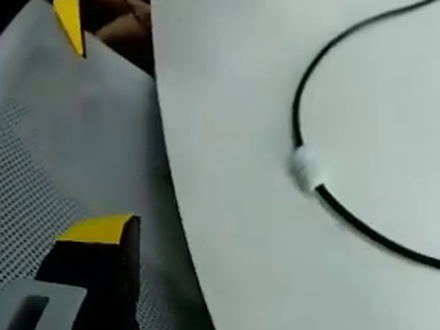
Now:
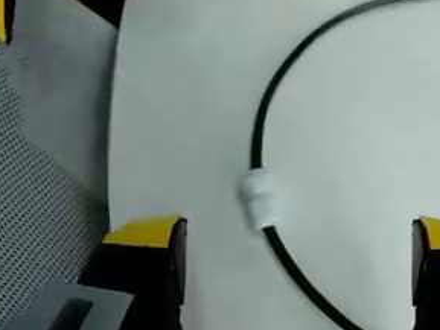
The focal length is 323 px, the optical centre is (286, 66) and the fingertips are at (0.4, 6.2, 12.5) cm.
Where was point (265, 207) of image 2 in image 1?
[313, 171]
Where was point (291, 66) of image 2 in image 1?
[310, 76]
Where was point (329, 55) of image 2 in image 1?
[338, 66]
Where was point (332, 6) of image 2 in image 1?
[331, 31]
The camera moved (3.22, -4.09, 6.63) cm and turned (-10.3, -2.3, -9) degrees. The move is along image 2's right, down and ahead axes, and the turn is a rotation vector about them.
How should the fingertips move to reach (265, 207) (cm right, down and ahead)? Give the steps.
In image 1: (313, 171)
Lens distortion: large, but it mostly cancels out here
With the camera's turn undone = (313, 171) rotated by (10.3, 2.3, 9) degrees = (313, 114)
Parallax in y = 114 − 207 = -93 px
Pixels from centre = 114 − 66 = 48 px
Depth = (focal length × move down − pixels from centre × move ahead) ÷ parallax = (323 × (-4.09) − 48 × 6.63) ÷ (-93) = (-1321.07 − 318.24) ÷ (-93) = -1639.31 ÷ (-93) = 17.6 cm
Right of the camera ≈ -1.2 cm
Down from the camera ≈ 8.3 cm
From the fingertips = (right, down, depth) − fingertips = (-1.2, 8.3, 17.6) − (0.4, 6.2, 12.5) = (-1.6, 2.1, 5.1) cm
Between the fingers? no
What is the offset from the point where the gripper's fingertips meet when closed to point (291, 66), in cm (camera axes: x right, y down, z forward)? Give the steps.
In image 1: (310, 76)
Lens distortion: small
With the camera's turn undone = (310, 76) rotated by (10.3, 2.3, 9) degrees = (326, 22)
Parallax in y = 22 − 66 = -44 px
Pixels from centre = 22 − 66 = -44 px
Depth = (focal length × move down − pixels from centre × move ahead) ÷ parallax = (323 × (-4.09) − (-44) × 6.63) ÷ (-44) = (-1321.07 − (-291.72)) ÷ (-44) = -1029.35 ÷ (-44) = 23.4 cm
Right of the camera = (x − centre x) × depth ÷ focal length = (291 − 286) × 23.4 ÷ 323 = 0.4 cm
Down from the camera = (y − centre y) × depth ÷ focal length = (66 − 66) × 23.4 ÷ 323 = 0.0 cm
From the fingertips = (right, down, depth) − fingertips = (0.4, 0.0, 23.4) − (0.4, 6.2, 12.5) = (0.0, -6.2, 10.9) cm
Between the fingers? no
